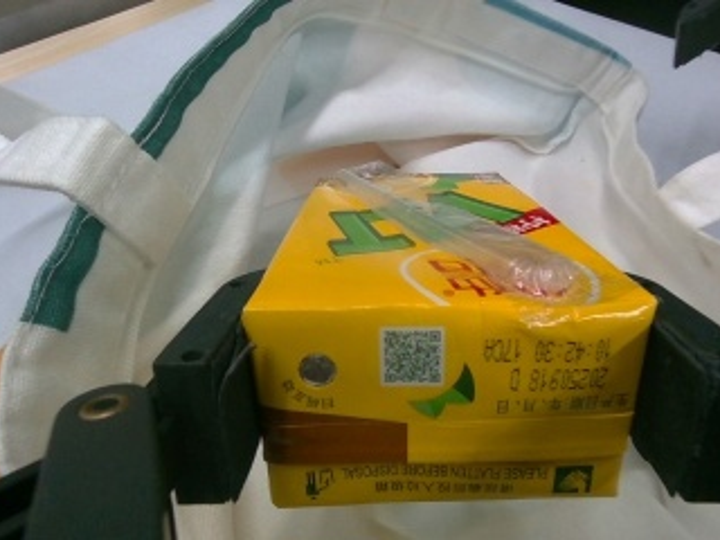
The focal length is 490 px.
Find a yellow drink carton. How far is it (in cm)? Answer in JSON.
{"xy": [446, 388], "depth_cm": 7.1}
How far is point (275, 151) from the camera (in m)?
0.20
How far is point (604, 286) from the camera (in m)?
0.07
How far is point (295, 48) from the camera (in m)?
0.22
